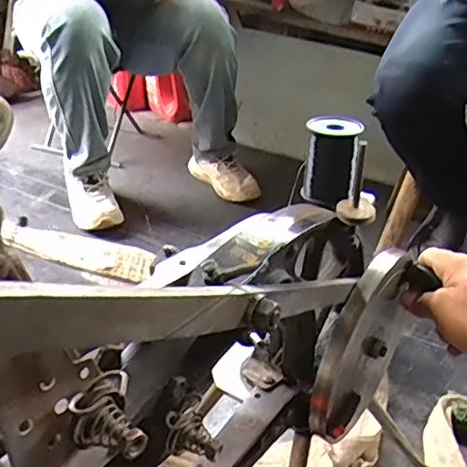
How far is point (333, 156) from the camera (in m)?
0.40
